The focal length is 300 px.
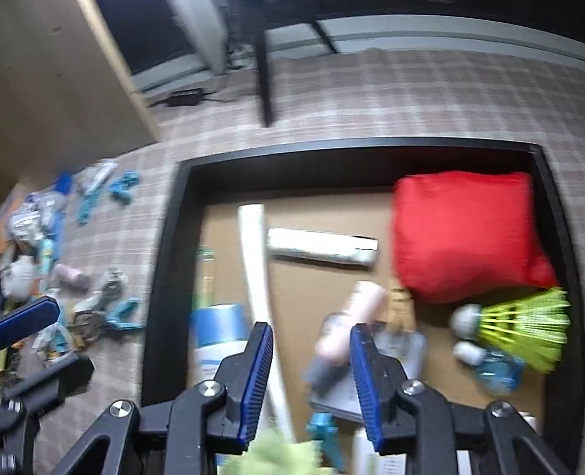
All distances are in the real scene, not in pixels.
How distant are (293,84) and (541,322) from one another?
32.8cm

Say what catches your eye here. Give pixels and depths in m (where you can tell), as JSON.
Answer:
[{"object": "red pouch", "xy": [463, 234], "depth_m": 0.167}, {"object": "whitish patterned lighter", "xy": [322, 247], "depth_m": 0.221}, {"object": "pink tube", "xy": [354, 318]}, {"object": "wooden cabinet", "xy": [14, 47]}, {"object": "wooden clip", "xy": [401, 303], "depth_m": 0.179}, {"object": "yellow-green shuttlecock", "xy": [522, 328], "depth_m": 0.136}]

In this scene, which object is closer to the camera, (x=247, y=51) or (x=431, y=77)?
(x=431, y=77)

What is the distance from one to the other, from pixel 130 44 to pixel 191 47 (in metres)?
0.105

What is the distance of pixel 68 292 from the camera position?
11.24 inches

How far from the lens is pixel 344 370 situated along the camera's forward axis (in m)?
0.171

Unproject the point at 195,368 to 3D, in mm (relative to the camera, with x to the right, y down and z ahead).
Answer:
(-79, 103, 217)

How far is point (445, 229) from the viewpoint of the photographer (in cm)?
17.5

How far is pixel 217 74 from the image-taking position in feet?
1.195

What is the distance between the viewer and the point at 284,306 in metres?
0.220

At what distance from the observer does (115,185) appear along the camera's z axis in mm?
317

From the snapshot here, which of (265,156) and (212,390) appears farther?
(265,156)

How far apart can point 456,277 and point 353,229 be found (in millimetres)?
89

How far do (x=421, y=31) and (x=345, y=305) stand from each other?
359mm

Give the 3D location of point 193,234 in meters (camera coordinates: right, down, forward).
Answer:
(-0.084, -0.003, 0.248)

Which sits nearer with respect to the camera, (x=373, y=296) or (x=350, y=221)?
(x=373, y=296)

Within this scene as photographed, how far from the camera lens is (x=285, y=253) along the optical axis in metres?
0.229

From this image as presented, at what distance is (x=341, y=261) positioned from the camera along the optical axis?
216 mm
